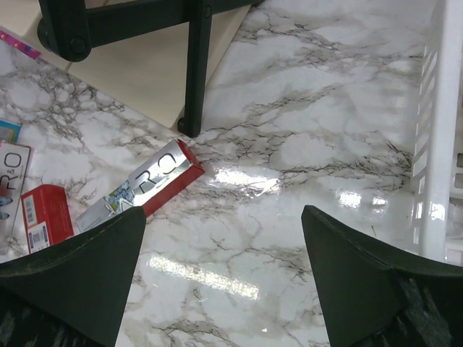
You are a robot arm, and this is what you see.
The separation between the fingertips and the box at (174,168) measures 222 mm.
